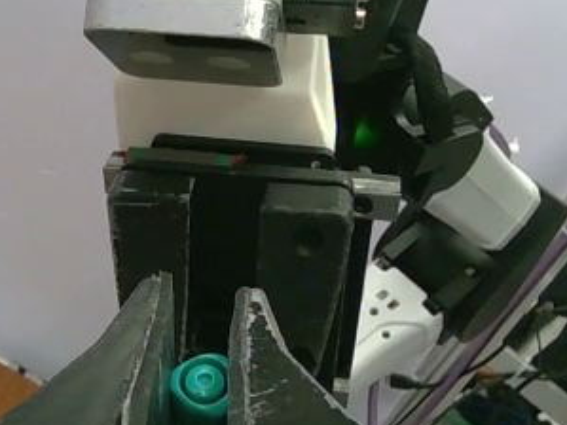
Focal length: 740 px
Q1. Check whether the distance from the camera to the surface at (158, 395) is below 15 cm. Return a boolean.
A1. true

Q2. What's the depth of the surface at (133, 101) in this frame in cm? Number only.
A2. 19

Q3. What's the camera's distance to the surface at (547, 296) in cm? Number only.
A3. 77

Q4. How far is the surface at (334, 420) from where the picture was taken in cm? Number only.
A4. 8

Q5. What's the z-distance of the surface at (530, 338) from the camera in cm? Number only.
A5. 79

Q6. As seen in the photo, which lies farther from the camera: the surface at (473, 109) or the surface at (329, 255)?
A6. surface at (473, 109)

